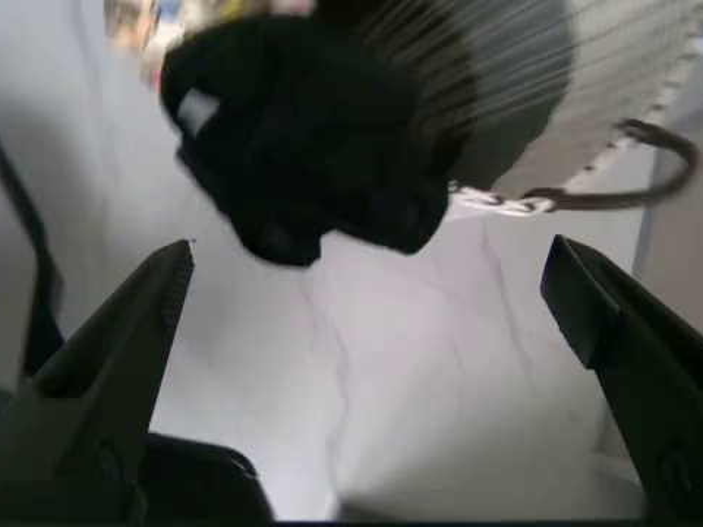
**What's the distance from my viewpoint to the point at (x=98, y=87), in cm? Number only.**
63.4

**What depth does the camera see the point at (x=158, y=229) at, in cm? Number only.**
66.7

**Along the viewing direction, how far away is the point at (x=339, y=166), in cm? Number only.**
28.4

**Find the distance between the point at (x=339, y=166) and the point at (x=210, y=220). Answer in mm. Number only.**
461

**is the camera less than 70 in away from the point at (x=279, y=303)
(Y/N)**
Y

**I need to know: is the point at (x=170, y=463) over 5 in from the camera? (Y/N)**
Y

